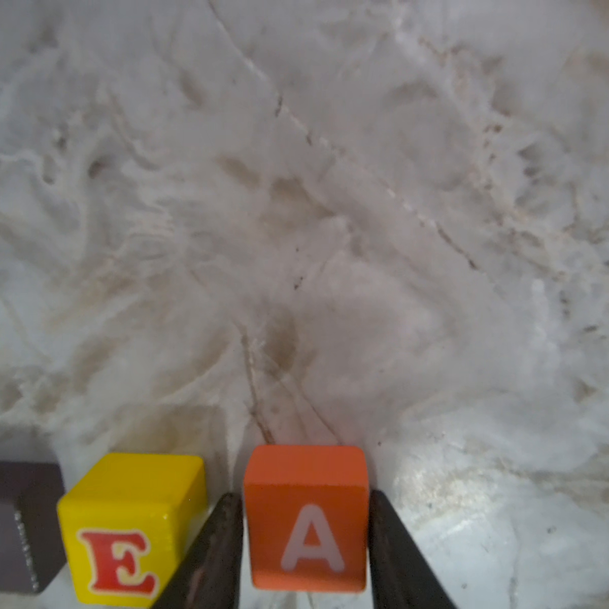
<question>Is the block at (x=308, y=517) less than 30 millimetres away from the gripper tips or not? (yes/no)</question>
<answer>yes</answer>
